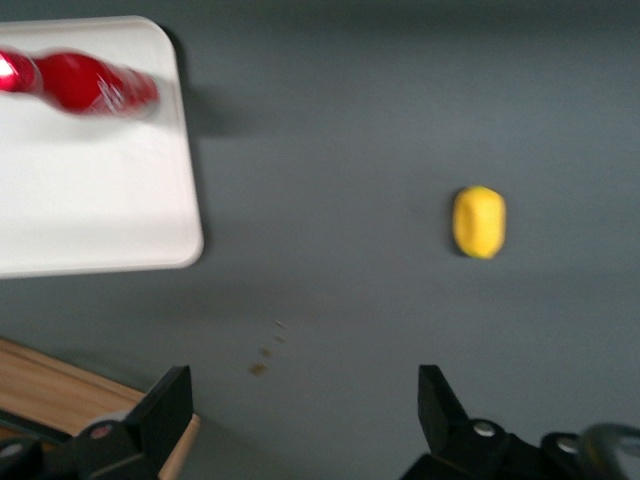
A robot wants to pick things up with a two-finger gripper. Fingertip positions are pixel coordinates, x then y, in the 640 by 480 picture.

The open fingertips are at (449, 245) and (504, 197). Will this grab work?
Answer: Yes

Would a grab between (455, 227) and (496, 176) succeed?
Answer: No

